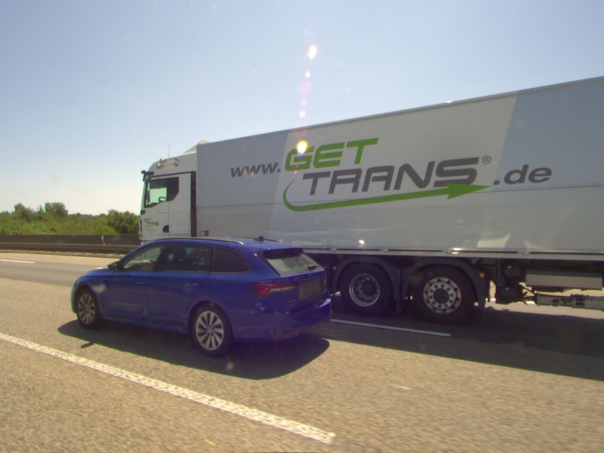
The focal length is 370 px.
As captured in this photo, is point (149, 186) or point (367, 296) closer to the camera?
point (367, 296)

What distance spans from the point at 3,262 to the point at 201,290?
20.2m

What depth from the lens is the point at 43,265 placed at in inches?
666

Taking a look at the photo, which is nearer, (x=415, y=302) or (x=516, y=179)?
(x=516, y=179)

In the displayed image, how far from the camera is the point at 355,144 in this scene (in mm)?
7100

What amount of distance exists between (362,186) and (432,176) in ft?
4.02

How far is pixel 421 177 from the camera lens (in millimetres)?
6488

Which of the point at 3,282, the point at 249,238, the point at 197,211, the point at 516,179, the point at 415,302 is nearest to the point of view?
the point at 249,238

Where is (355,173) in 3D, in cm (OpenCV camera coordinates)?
(99, -96, 707)

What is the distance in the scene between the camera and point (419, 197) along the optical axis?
6504mm

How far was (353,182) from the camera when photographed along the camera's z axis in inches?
278

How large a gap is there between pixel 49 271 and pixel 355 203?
1358 centimetres

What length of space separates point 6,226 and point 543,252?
94.4 meters

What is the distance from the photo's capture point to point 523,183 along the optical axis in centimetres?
581

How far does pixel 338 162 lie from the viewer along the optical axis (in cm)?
725

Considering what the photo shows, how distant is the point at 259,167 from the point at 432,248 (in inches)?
152

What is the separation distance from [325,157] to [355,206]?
1.13m

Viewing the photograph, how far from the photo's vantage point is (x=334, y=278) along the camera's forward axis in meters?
4.99

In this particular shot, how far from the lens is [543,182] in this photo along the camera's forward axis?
18.7ft

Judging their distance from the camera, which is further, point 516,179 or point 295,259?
point 516,179

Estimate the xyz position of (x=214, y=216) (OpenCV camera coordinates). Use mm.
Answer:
(-2086, -227, 8724)

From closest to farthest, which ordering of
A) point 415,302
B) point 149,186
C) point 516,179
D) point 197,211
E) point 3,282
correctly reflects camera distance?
point 516,179 < point 415,302 < point 197,211 < point 149,186 < point 3,282

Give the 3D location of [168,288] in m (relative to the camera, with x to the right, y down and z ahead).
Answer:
(-1.79, 0.80, 4.89)
